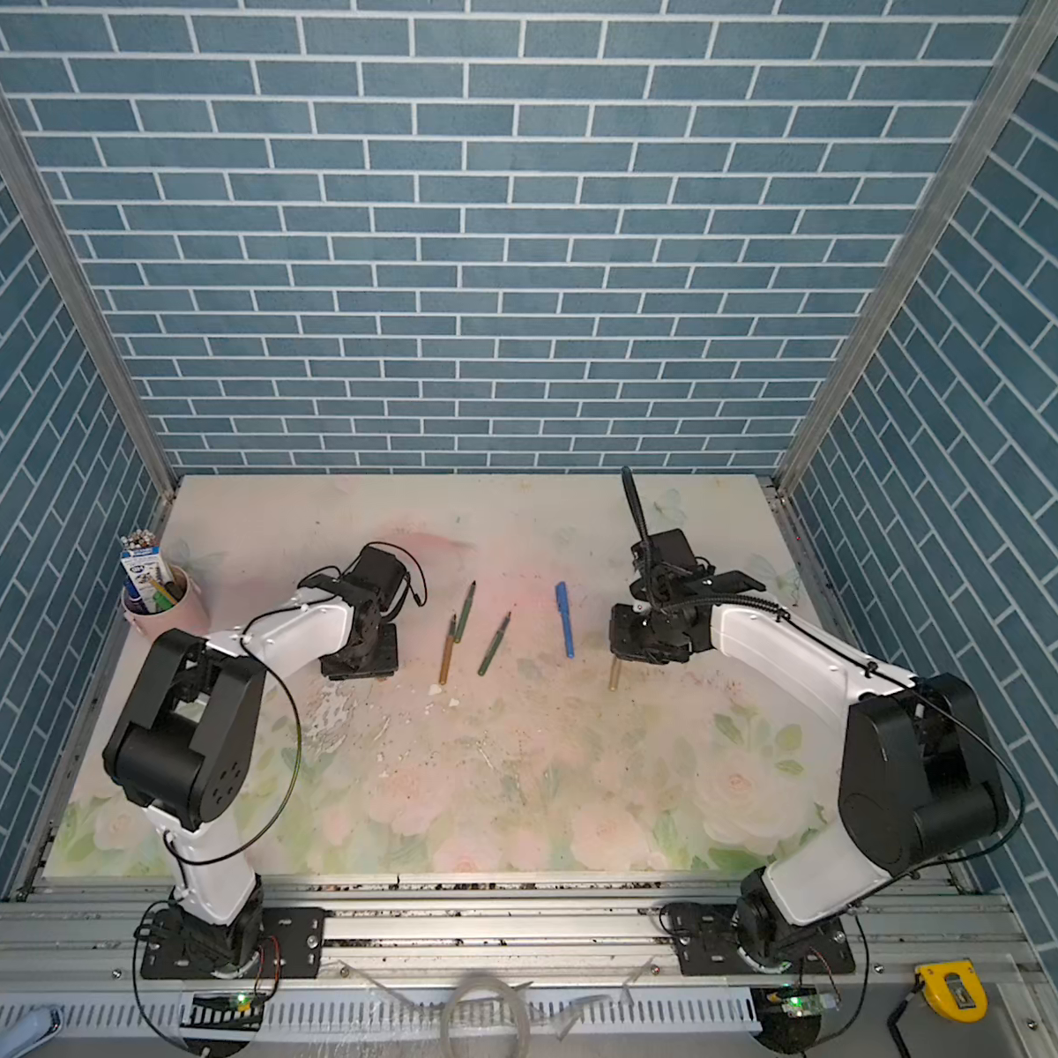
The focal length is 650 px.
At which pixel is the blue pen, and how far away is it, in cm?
(563, 601), 105.6 cm
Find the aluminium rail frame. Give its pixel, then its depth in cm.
(415, 967), 74.4 cm
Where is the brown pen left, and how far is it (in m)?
(450, 641), 1.005 m
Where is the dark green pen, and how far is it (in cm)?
(459, 629), 102.4 cm
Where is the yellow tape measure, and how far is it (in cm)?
(955, 989), 70.7 cm
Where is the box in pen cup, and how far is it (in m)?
(141, 551), 0.871 m
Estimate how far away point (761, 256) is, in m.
0.939
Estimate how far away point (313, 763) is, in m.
0.893
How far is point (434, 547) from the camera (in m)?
1.120
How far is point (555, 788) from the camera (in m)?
0.873
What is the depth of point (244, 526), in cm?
117.1
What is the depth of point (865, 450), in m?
1.052
